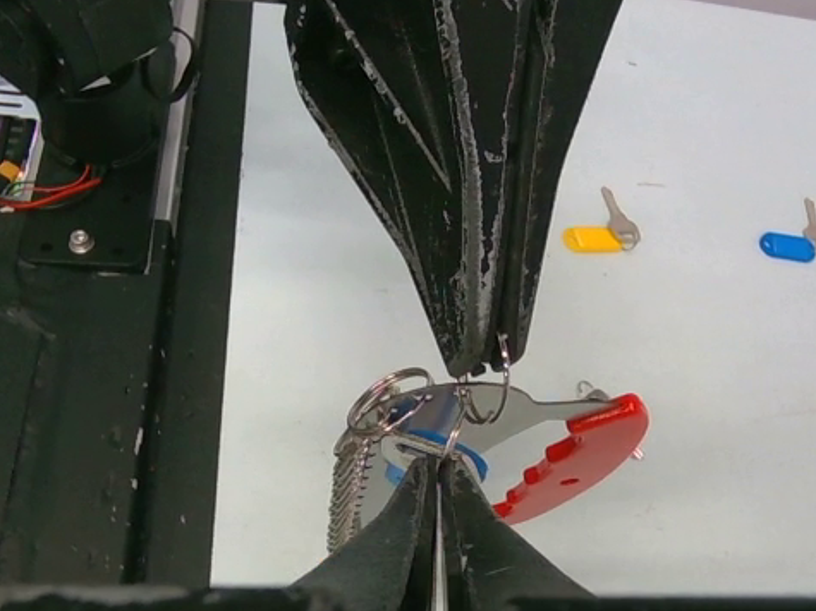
[INFO] the yellow-tagged key observed depth: 19.3 inches
[INFO] the yellow-tagged key sideways correction: right: 4.0 inches
